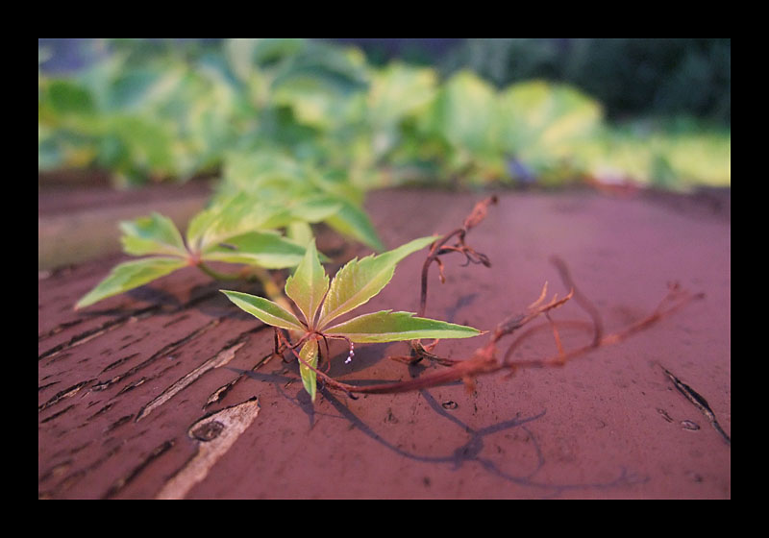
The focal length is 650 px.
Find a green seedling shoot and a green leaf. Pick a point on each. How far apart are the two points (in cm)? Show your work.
Green seedling shoot: pixel (339, 304), depth ≈ 13.7 cm
Green leaf: pixel (399, 328), depth ≈ 13.0 cm
Gap in the image plane ≈ 1.3 cm
Depth gap = 13.7 − 13.0 = 0.7 cm
Total distance = √(gap in the image plane² + depth gap²) = √(1.3² + 0.7²) = 1.5 cm
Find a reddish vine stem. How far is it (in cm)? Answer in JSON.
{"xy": [503, 329], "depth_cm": 11.7}
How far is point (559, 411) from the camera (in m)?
0.130
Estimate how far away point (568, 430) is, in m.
0.124
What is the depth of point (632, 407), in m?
0.132
